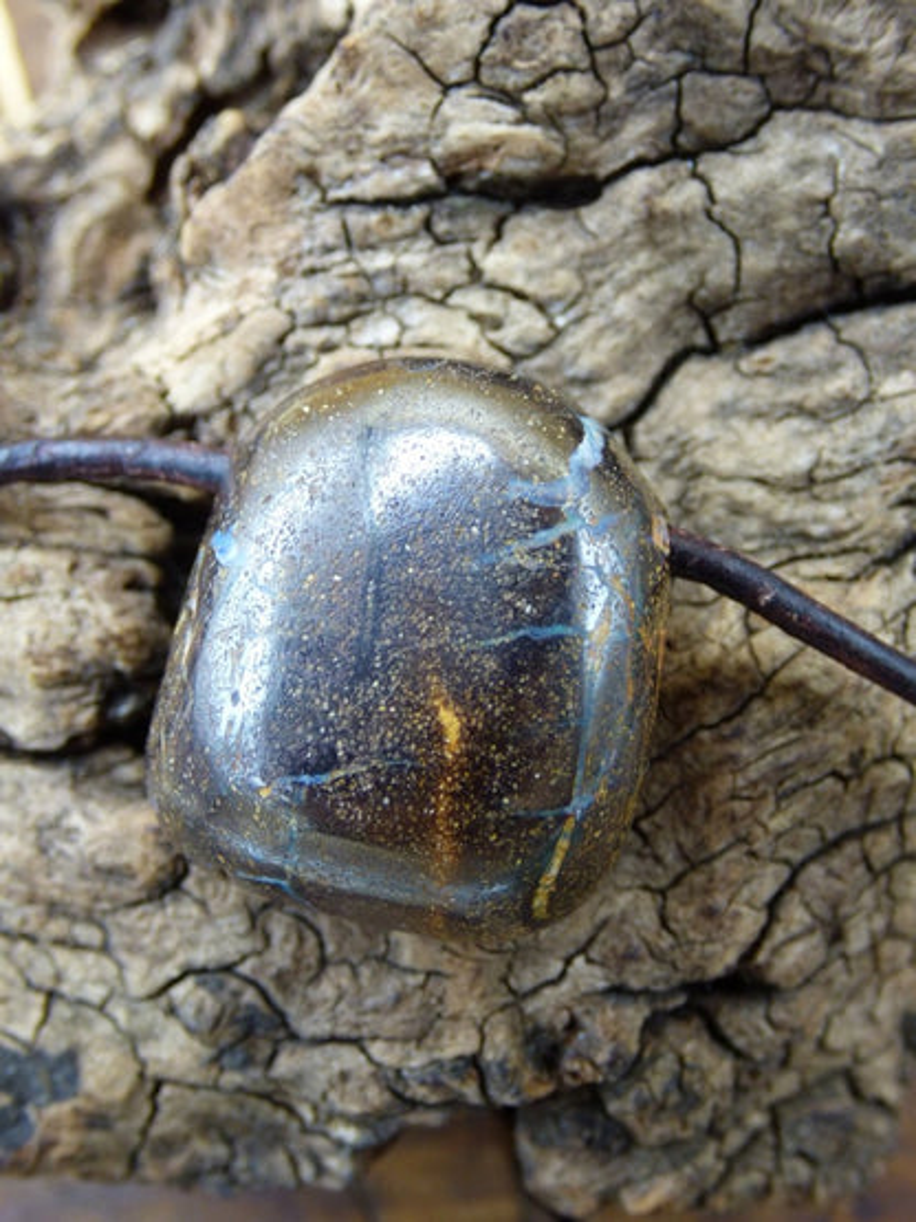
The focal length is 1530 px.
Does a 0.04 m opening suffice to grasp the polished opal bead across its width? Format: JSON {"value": true}
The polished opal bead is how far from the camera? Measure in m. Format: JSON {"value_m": 0.056}
